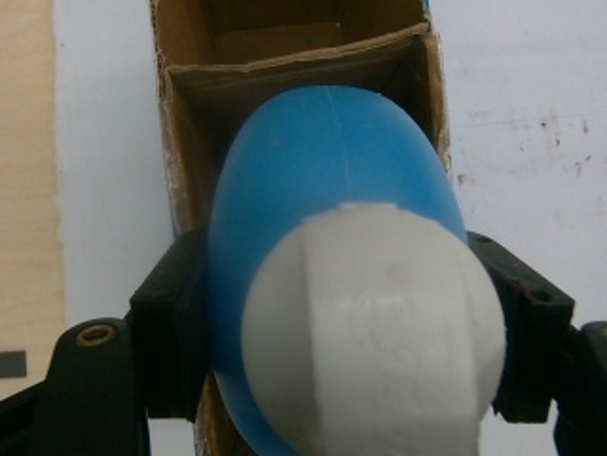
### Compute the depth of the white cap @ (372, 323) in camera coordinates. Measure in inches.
around 2.1 inches

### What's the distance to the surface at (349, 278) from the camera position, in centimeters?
around 5.6 centimeters

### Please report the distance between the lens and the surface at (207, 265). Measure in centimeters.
around 8.5 centimeters

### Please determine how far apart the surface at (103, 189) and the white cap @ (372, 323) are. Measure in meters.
around 0.306 meters

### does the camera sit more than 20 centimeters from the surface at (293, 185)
no

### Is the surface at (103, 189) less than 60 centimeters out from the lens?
yes

